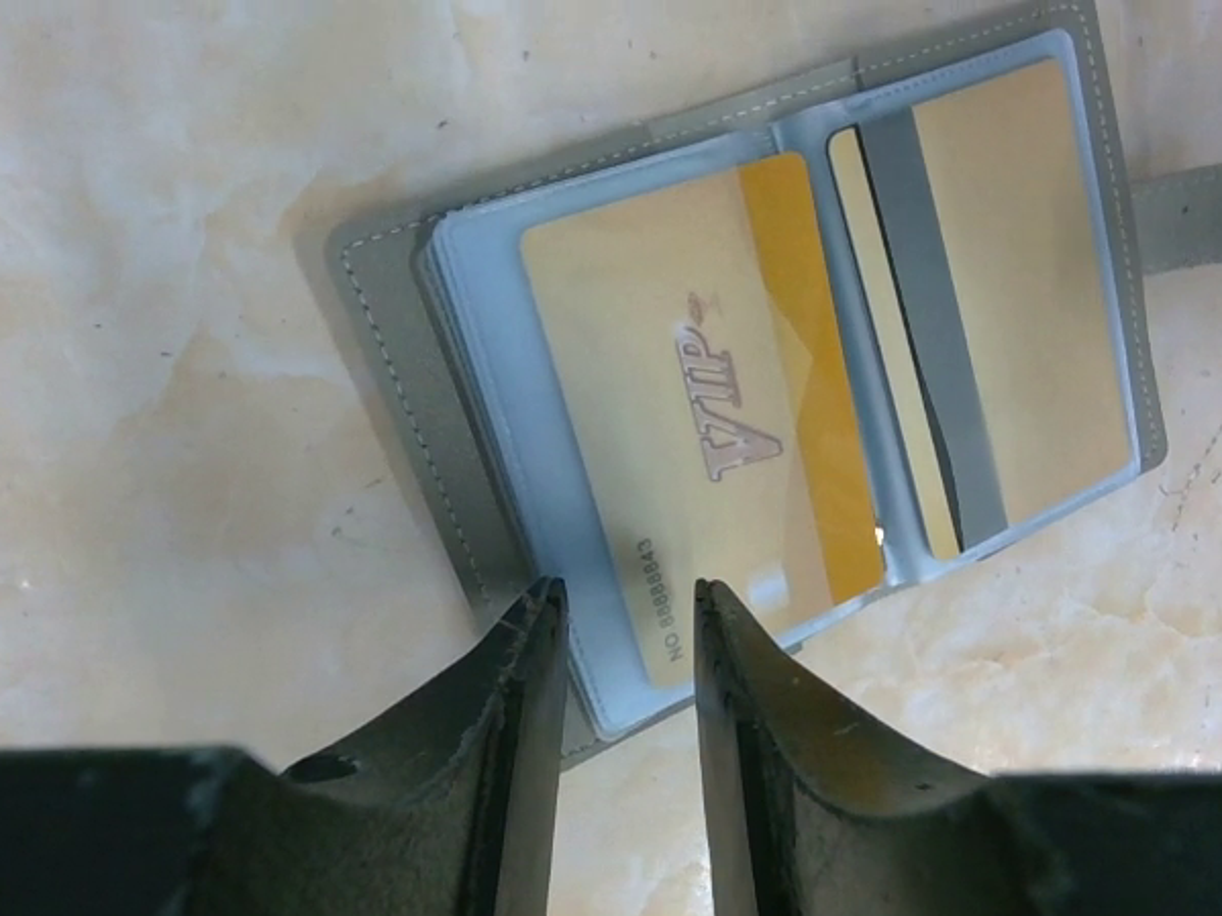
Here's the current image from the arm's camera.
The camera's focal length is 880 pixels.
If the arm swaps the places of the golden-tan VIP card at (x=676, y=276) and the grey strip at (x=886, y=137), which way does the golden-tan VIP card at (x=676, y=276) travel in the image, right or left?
right
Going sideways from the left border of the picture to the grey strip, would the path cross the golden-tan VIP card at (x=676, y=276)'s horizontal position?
yes
